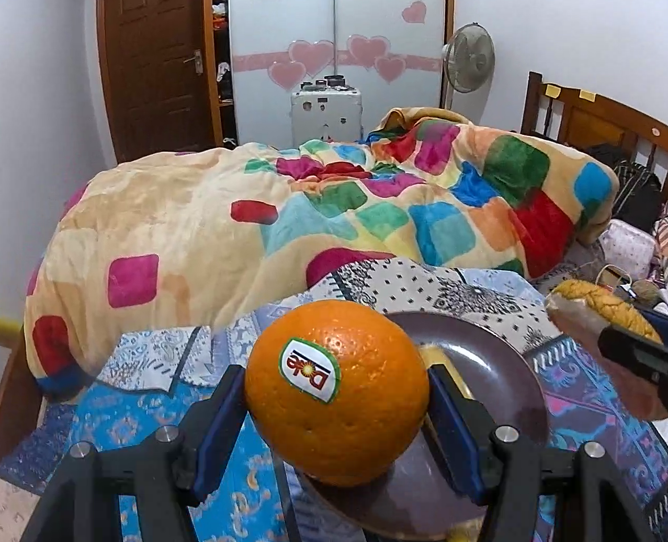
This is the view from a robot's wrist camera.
The surface at 426,102 and the surface at 496,151 sit about 1558mm from each other.
Seen from the camera, the surface at 496,151 lies at a depth of 618mm.
Measured from the camera, the surface at 341,350 is 90mm away.
Measured from the camera, the surface at 397,166 is 906mm away.
From where the picture was taken, the surface at 433,321 is about 276mm away.
Measured from the camera, the surface at 426,102 is 1889mm away.
The surface at 559,328 lies at roughly 144mm from the camera.
The camera is separated from the surface at 346,496 by 158mm.
